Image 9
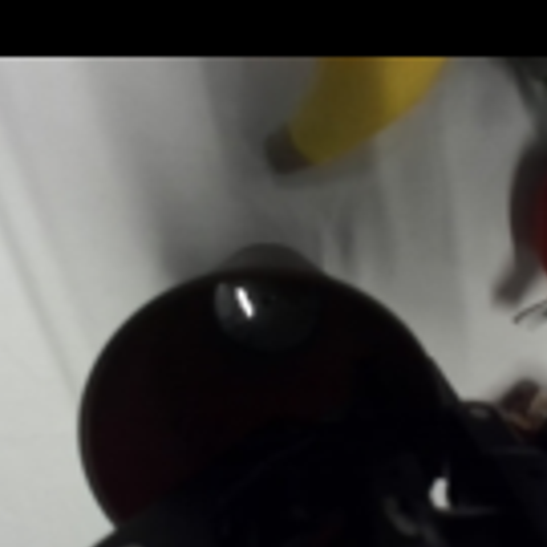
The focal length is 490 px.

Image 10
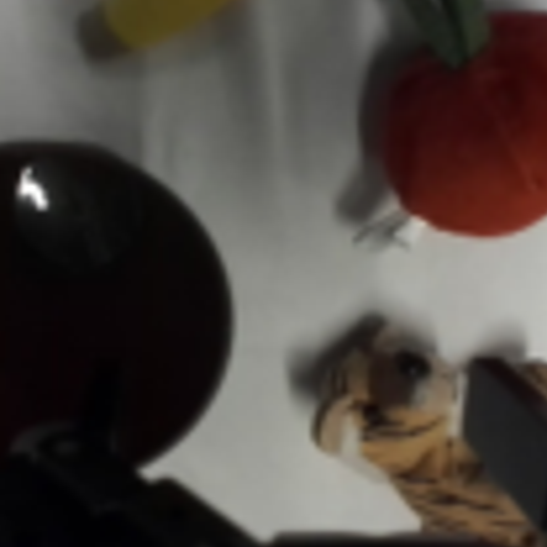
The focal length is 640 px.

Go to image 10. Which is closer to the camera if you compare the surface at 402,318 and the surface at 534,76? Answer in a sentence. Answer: Pretty sure it's the surface at 534,76.
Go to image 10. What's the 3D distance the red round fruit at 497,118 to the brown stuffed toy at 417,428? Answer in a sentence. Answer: The distance is about 12.8 centimetres.
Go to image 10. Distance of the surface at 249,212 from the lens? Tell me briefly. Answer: 27.9 centimetres or so.
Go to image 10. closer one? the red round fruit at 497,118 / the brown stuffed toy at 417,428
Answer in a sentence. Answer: The red round fruit is closest.
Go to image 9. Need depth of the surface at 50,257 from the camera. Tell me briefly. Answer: 23.9 centimetres or so.
